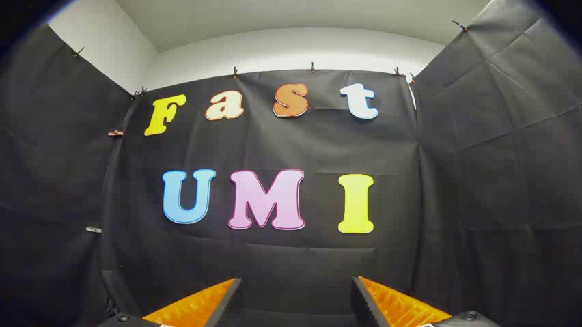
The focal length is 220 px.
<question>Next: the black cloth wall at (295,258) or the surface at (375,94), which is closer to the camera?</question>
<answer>The black cloth wall at (295,258).</answer>
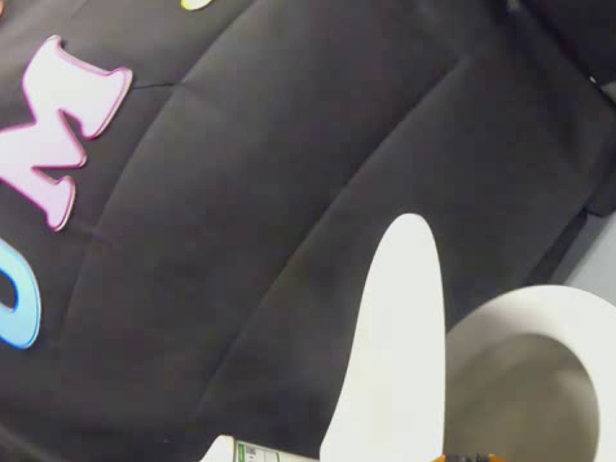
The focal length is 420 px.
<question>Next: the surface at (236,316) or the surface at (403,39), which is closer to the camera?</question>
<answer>The surface at (403,39).</answer>
